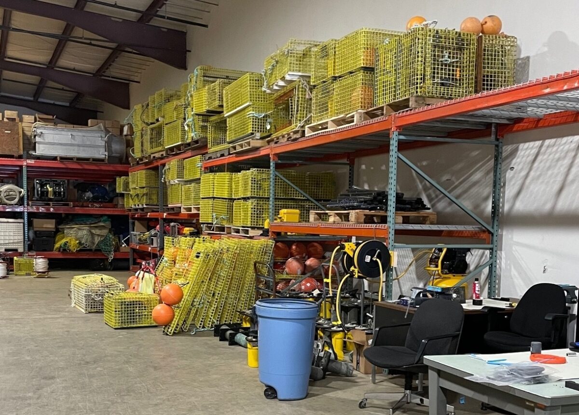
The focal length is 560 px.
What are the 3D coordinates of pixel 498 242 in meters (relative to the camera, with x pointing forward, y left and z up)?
(6.83, -2.55, -0.43)

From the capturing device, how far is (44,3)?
1410cm

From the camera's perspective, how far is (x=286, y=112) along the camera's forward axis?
9727mm

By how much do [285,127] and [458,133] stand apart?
3.04 meters

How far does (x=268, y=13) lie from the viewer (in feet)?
40.4

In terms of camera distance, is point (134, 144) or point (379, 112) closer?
point (379, 112)

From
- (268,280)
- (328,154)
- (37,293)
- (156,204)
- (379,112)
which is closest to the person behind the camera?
(379,112)

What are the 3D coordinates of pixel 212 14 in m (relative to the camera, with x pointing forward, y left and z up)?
(15.34, 2.11, 5.29)

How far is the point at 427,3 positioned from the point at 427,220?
124 inches

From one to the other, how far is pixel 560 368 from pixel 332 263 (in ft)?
12.7

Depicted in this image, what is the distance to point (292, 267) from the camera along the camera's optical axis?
29.6 feet

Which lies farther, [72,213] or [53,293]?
[72,213]

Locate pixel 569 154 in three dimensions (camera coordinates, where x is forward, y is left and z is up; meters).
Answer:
(5.96, -2.98, 0.56)

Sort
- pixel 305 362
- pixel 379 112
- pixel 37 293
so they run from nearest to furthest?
pixel 305 362 < pixel 379 112 < pixel 37 293

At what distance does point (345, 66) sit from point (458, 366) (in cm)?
455

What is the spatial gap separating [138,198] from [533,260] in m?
12.4

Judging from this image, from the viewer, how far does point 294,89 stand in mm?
8602

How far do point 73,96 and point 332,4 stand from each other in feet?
64.9

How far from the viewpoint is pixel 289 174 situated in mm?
9797

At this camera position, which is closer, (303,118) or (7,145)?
(303,118)

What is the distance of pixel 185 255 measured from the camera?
372 inches

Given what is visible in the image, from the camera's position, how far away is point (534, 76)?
21.1ft

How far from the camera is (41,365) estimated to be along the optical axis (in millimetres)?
6508
